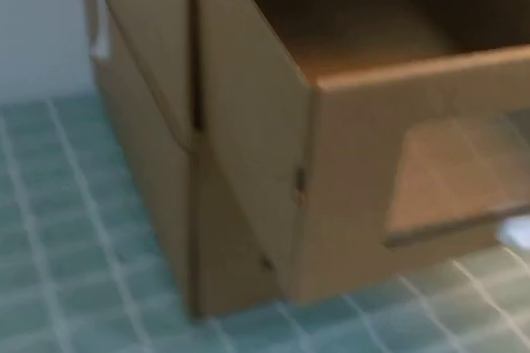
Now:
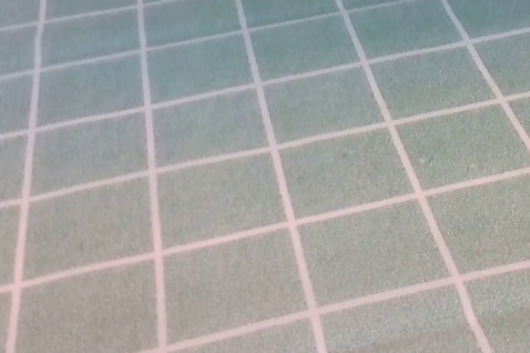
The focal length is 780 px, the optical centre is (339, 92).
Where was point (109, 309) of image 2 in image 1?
out of view
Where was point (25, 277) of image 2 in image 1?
out of view
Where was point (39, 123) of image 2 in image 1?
out of view
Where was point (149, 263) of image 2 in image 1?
out of view
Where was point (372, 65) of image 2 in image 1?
out of view
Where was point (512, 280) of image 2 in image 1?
out of view
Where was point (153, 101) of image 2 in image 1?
out of view
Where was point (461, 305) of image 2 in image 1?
out of view
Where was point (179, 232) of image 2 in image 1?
out of view
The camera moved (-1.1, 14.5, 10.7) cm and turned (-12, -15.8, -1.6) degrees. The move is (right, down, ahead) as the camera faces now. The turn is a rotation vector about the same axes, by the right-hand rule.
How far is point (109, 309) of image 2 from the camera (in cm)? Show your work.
In image 1: out of view, so can't triangulate
Depth by eye ≈ 25.4 cm
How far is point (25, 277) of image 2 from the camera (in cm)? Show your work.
In image 1: out of view, so can't triangulate
Depth by eye ≈ 26.6 cm
